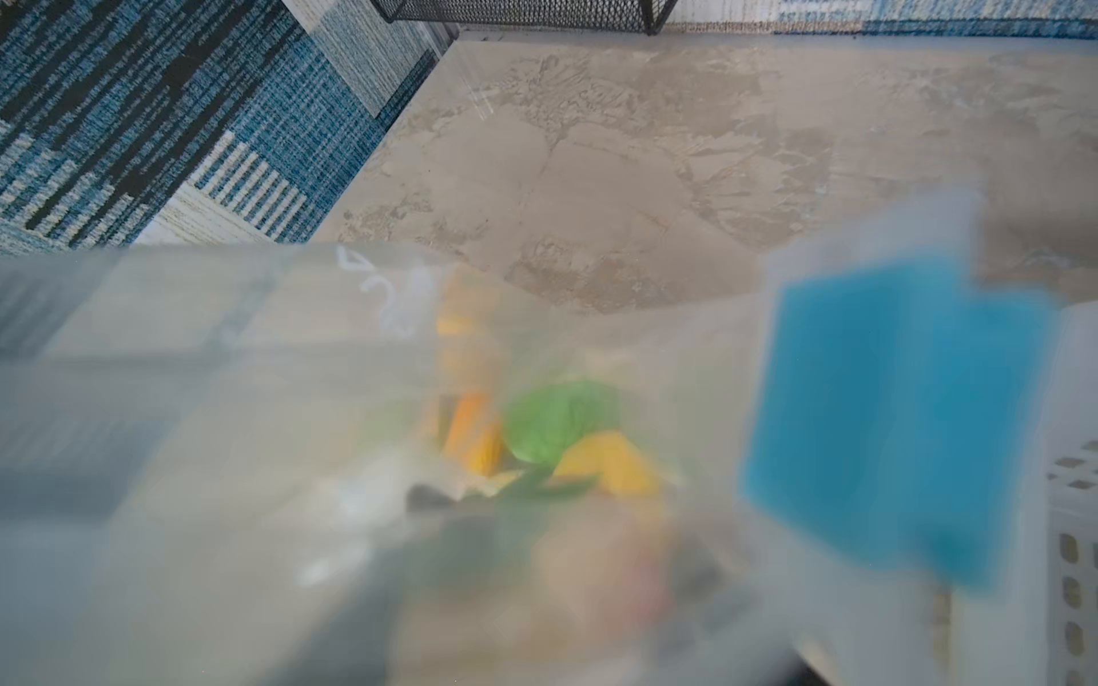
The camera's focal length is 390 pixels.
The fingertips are 0.150 m off the table.
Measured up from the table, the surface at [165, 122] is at 0.136 m.
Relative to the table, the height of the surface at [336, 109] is 0.030 m.
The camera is 0.249 m above the table.
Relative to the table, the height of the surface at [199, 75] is 0.140 m.
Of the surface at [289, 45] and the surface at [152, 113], the surface at [152, 113] is higher.
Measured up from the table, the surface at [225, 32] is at 0.146 m.
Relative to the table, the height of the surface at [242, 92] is 0.108 m.
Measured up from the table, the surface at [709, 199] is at 0.000 m.
